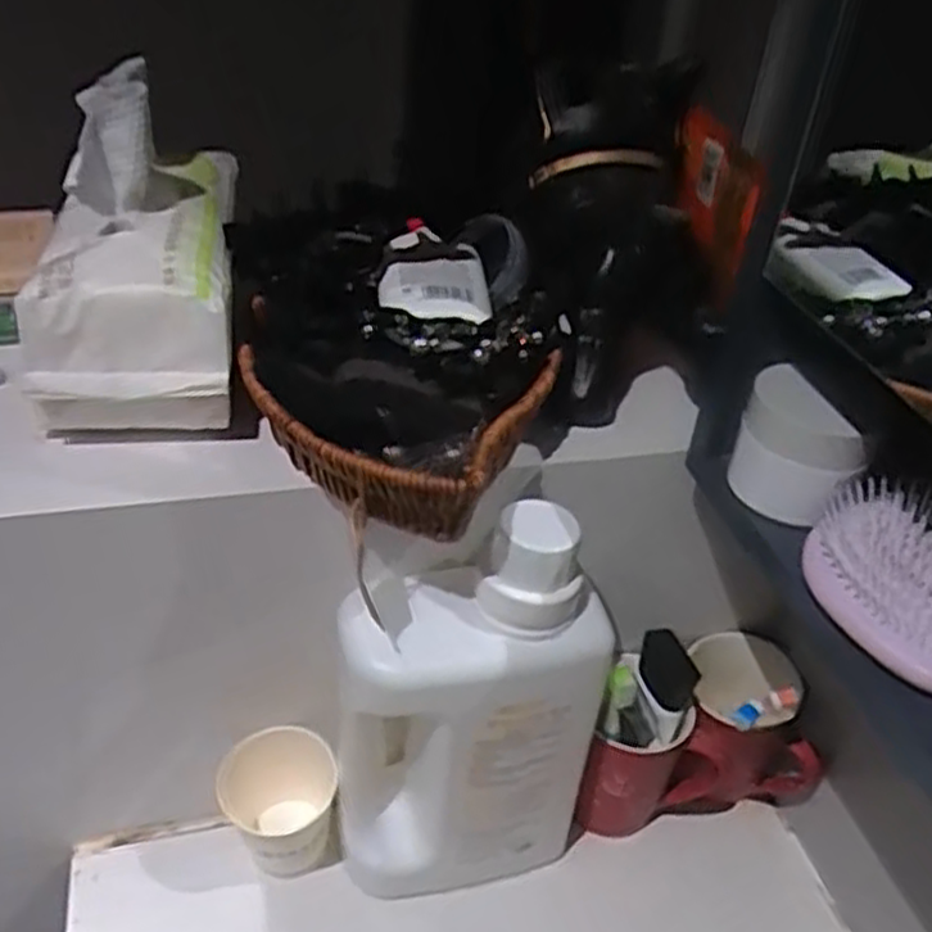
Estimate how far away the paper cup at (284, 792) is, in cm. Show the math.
Edges: (277, 726), (278, 877)
Real size ≈ 10.0 cm
Size in pixels = √((278 - 277)² + (877 - 726)²) = 151 px
Focal length ≈ 930 px
Distance = focal length · real size / size in pixels = 930 · 10.0 / 151 = 61.6 cm
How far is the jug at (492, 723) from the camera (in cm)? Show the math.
Edges: (509, 504), (509, 876)
Real size ≈ 23.5 cm
Size in pixels = 876 - 504 = 372 px
Distance = focal length · real size / size in pixels = 930 · 23.5 / 372 = 58.8 cm
